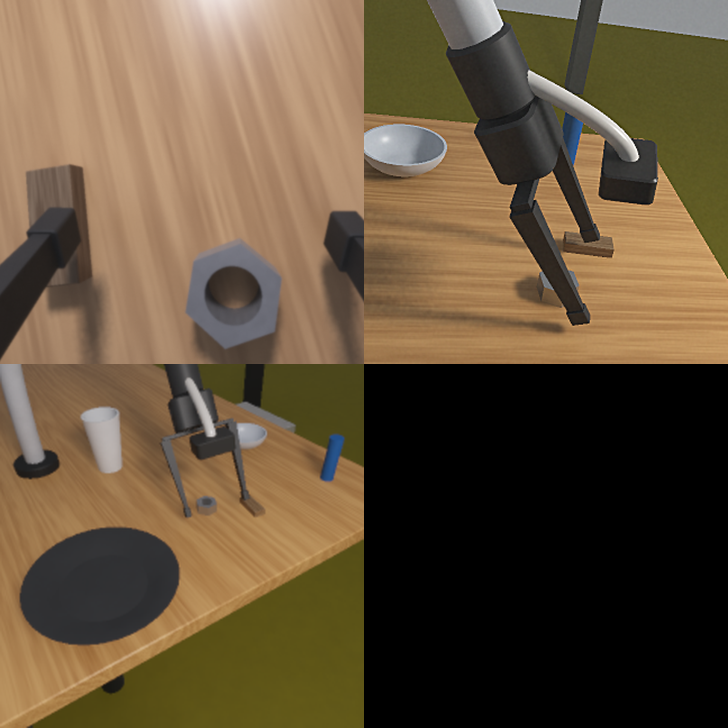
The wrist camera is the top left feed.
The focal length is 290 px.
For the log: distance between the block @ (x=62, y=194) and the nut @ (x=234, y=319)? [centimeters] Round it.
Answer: That's roughly 8 cm.
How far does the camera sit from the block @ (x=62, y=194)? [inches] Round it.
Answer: Roughly 5 in from the viewpoint.
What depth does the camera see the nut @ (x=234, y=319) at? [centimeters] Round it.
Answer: Approximately 11 cm.
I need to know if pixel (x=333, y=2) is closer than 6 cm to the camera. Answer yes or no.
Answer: no
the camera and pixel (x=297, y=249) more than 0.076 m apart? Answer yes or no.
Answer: yes
